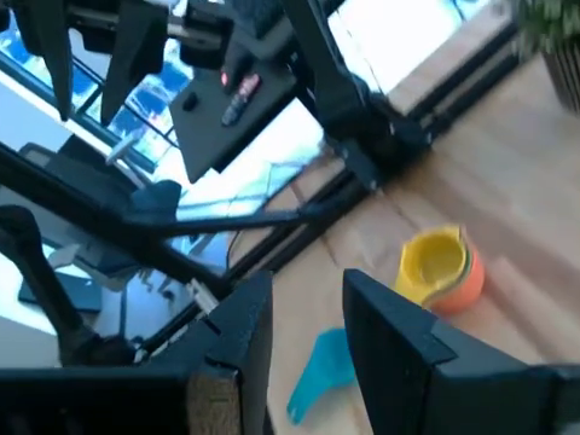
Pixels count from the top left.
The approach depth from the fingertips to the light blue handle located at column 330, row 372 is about 28.4 cm.
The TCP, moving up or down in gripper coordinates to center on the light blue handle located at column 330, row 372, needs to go 28.7 cm down.
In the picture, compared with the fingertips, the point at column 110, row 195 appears higher.
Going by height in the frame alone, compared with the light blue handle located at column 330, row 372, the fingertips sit higher.
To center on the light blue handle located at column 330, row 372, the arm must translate right.
